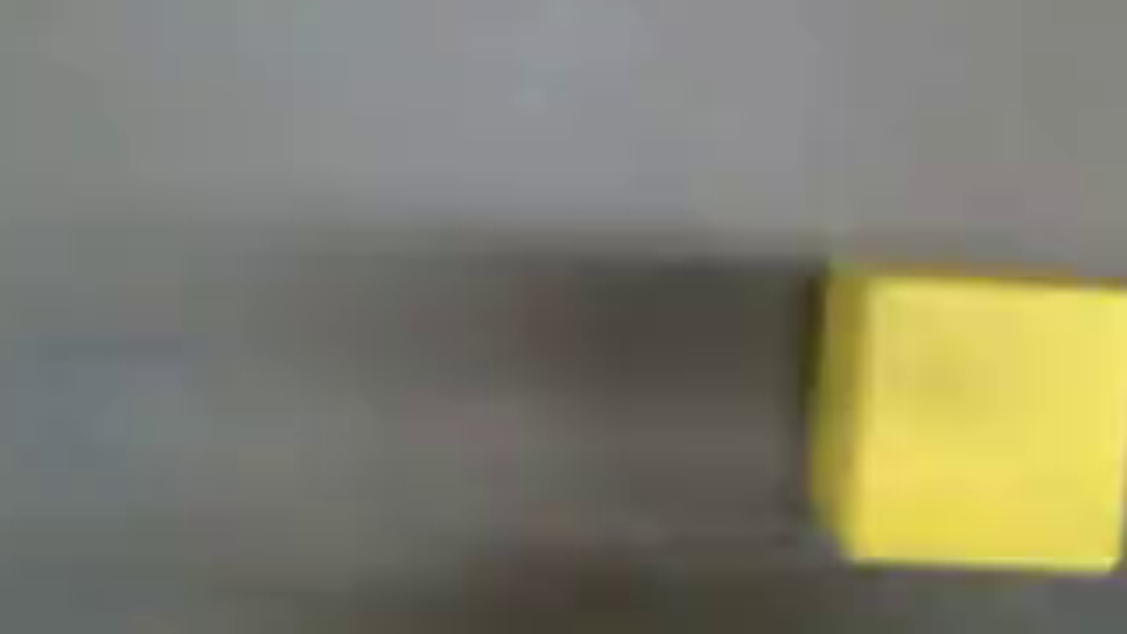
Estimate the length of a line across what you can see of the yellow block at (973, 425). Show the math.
Actual size ≈ 5.0 cm
Edges: (962, 568), (986, 274)
Apparent size = √((986 - 962)² + (568 - 274)²) = 295 px
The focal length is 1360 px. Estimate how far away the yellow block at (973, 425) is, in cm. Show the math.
Distance from the camera = focal length · actual size / apparent size = 1360 · 5.0 / 295 = 23.1 cm
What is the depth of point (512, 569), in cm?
27.4
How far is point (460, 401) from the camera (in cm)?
27.0
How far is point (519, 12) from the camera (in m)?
0.26
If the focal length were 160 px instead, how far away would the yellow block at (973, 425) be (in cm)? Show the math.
Distance from the camera = focal length · actual size / apparent size = 160 · 5.0 / 295 = 2.7 cm
